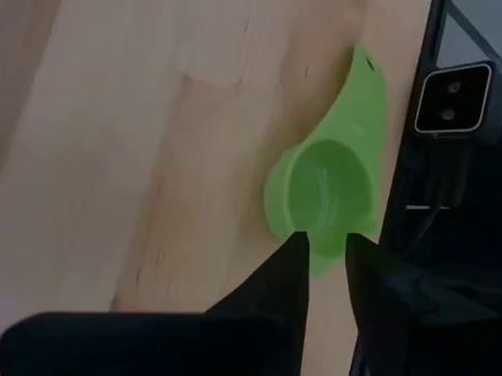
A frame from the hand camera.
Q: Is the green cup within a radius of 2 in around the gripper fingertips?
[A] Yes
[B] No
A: B
